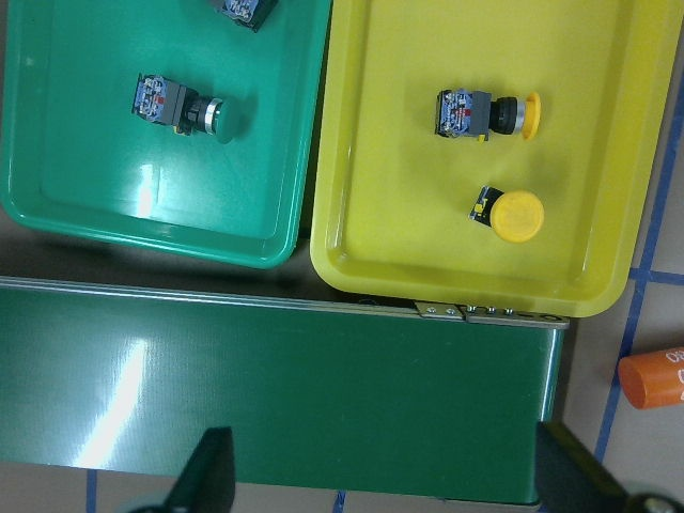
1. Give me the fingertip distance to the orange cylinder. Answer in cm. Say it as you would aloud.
thirty-six centimetres
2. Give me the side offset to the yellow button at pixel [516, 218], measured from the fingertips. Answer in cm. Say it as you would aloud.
eleven centimetres right
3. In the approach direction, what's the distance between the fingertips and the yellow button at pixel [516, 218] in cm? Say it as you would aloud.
twenty centimetres
